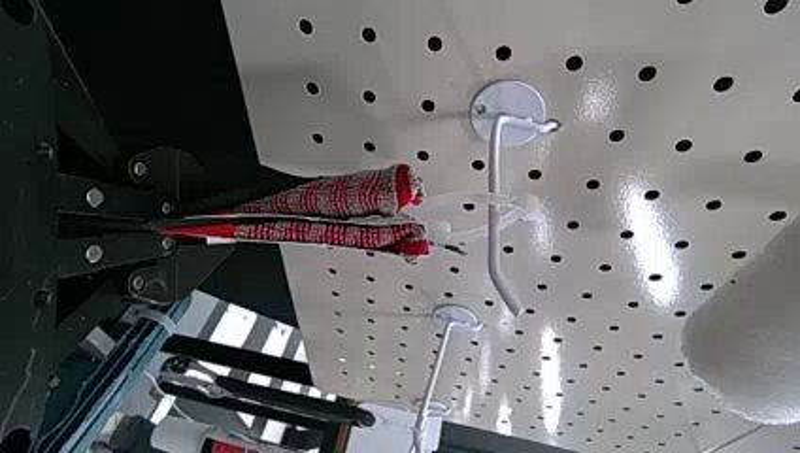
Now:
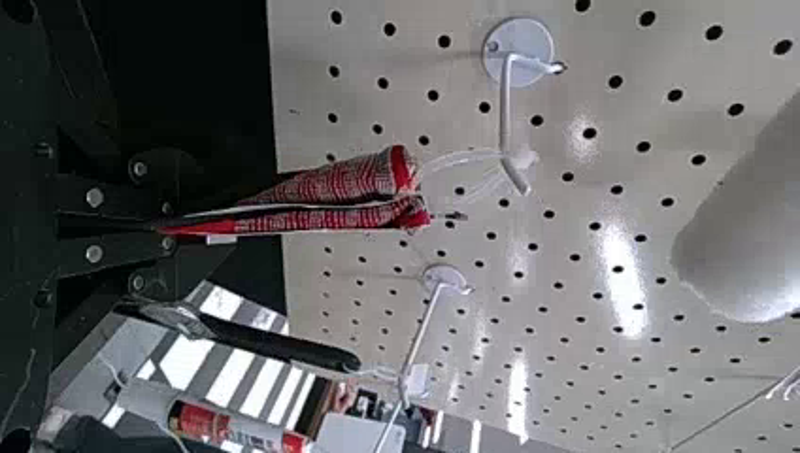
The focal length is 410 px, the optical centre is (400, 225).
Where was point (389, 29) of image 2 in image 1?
[369, 96]
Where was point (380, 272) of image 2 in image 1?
[389, 312]
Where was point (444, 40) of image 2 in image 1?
[428, 104]
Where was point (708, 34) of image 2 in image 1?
[717, 86]
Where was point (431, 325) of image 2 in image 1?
[447, 355]
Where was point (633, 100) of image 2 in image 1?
[637, 152]
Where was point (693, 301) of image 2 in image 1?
hidden
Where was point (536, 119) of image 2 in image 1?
[534, 173]
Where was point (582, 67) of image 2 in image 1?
[578, 122]
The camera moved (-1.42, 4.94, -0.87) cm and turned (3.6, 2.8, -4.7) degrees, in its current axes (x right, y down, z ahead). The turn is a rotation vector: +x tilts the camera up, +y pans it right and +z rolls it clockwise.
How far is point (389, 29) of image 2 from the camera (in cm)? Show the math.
Same point in image 1: (369, 96)
Lens distortion: small
Corrected for the turn = (369, 96) rotated by (-3.6, -2.8, 4.7) degrees = (359, 120)
Disparity in y = 120 − 29 = 91 px
Pixels from centre = 120 − 225 = -105 px
Depth = (focal length × move down − pixels from centre × move ahead) / disparity = (410 × 4.94 − (-105) × (-0.87)) / 91 = (2025.4 − 91.35) / 91 = 1934.05 / 91 = 21.3 cm
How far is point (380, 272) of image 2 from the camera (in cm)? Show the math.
Same point in image 1: (389, 312)
Lens distortion: small
Corrected for the turn = (389, 312) rotated by (-3.6, -2.8, 4.7) degrees = (360, 338)
Disparity in y = 338 − 272 = 66 px
Pixels from centre = 338 − 225 = 113 px
Depth = (focal length × move down − pixels from centre × move ahead) / disparity = (410 × 4.94 − 113 × (-0.87)) / 66 = (2025.4 − (-98.31)) / 66 = 2123.71 / 66 = 32.2 cm
